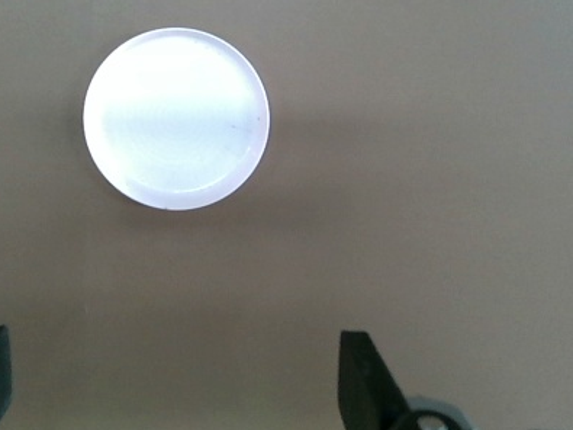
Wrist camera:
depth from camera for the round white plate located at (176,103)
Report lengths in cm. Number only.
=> 57.4
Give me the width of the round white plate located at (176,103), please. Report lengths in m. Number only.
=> 0.186
